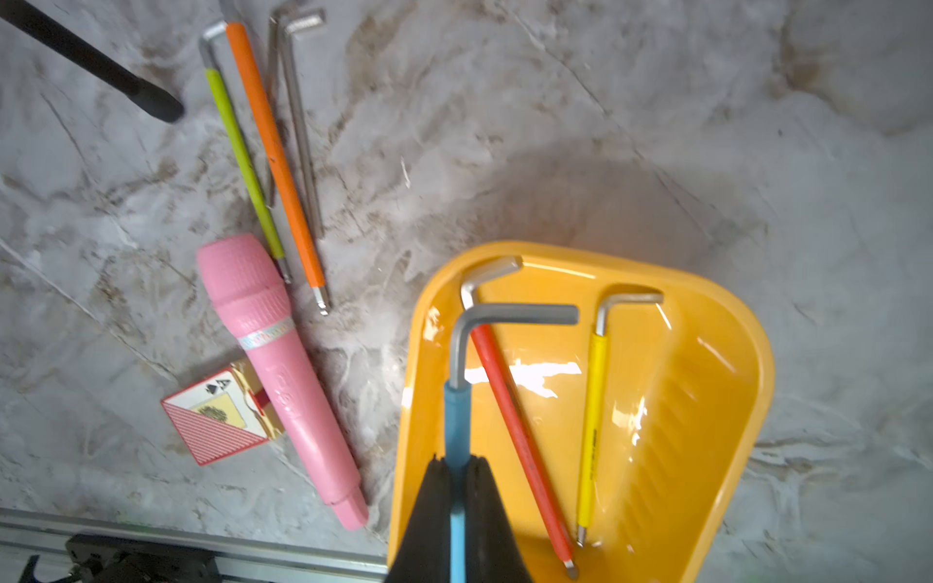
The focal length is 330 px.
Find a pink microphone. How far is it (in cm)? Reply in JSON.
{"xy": [244, 284], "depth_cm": 21.2}
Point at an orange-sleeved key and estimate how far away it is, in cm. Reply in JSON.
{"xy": [237, 37], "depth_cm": 20.0}
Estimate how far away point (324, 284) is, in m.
0.241
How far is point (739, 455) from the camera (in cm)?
14.9
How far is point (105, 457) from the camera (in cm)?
34.1
